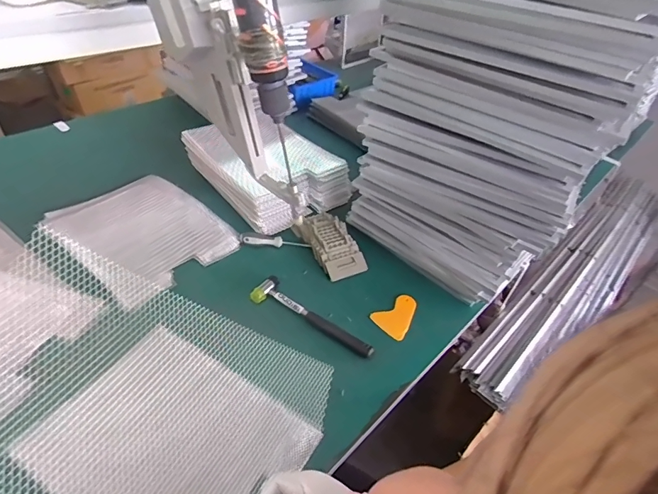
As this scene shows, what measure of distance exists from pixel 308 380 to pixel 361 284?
14.46 inches

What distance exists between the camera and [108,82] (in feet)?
7.36

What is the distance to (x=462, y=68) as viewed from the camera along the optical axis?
0.56m

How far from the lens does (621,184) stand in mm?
1338

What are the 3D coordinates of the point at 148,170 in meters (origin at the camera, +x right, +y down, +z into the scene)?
(-0.559, -0.236, 1.281)

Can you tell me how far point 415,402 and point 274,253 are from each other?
725 mm

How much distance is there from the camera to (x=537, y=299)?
1.01m

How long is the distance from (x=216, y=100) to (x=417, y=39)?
311 mm

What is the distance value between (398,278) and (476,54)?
440 mm

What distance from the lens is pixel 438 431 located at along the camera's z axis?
4.133 feet

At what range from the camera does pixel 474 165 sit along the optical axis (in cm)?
62.7

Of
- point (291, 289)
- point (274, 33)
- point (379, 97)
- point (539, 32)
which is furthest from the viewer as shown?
point (291, 289)

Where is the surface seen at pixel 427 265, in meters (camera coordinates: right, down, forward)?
(0.194, 0.036, 0.813)

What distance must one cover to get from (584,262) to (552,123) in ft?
2.38

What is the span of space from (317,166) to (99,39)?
58.0cm

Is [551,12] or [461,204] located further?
[461,204]

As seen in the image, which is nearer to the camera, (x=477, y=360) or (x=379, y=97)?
(x=379, y=97)

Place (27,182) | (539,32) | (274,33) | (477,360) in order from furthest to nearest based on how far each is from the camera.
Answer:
(27,182)
(477,360)
(539,32)
(274,33)

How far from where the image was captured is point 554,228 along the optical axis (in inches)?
24.41

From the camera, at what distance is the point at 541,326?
1.00m

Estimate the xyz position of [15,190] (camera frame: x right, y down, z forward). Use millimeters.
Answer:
(-872, -157, 1153)

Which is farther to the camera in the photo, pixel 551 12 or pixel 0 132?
pixel 0 132

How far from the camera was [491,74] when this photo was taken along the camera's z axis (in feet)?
1.75
